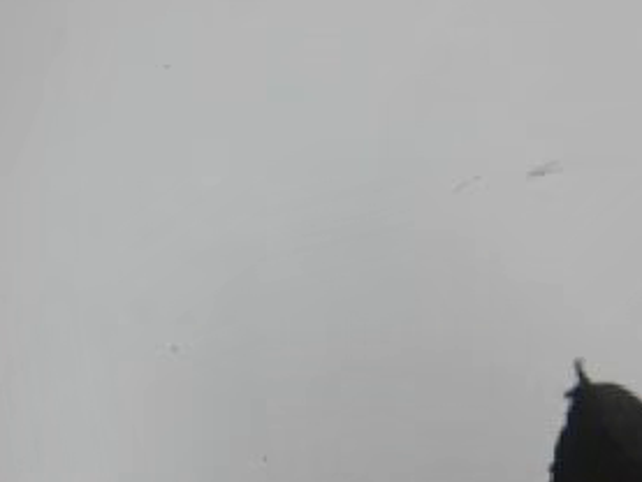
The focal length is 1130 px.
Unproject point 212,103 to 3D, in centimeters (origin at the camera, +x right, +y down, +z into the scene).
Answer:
(-4.1, -5.1, 42.1)

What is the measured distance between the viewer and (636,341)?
1.192 ft

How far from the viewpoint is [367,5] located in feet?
1.467

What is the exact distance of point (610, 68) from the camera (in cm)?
42.6

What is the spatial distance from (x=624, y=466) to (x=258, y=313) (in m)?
0.274

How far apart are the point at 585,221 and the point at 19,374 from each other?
0.194 meters

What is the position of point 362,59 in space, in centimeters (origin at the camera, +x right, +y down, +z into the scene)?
(1.6, -6.9, 43.2)

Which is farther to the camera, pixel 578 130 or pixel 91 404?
pixel 578 130

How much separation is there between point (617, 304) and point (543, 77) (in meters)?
0.098

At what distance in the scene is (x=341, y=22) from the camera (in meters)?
0.443

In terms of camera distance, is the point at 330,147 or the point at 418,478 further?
the point at 330,147

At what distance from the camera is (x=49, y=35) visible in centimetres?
44.3

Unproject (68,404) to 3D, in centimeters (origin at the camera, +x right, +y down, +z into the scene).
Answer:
(-8.0, 5.1, 35.5)

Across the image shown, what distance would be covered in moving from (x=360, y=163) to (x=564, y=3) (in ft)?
0.361

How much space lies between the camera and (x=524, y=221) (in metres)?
0.389

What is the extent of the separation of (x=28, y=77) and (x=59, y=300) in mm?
102

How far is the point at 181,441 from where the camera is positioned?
347 mm

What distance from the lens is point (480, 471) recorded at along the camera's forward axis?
0.340 m

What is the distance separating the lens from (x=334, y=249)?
384mm

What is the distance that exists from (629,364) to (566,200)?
0.064 metres
